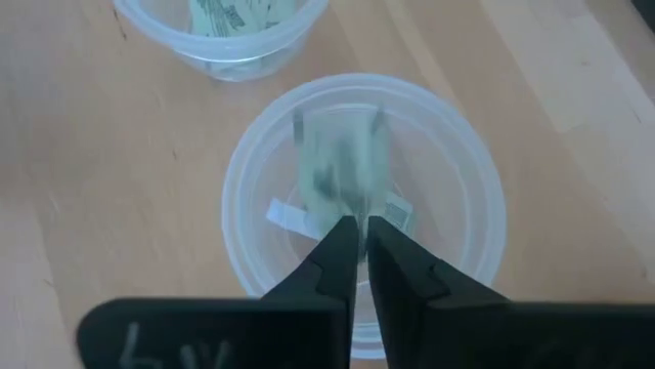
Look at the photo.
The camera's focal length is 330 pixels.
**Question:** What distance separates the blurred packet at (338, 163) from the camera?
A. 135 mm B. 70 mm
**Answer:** A

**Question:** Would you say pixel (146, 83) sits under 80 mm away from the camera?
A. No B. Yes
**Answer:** A

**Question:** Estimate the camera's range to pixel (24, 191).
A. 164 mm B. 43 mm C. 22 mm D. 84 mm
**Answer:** A

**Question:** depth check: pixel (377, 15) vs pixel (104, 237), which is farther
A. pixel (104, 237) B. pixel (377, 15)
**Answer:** B

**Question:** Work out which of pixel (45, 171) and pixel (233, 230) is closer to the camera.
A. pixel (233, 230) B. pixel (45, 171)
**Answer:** A

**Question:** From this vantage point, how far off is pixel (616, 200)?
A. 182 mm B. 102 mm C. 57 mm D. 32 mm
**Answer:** A

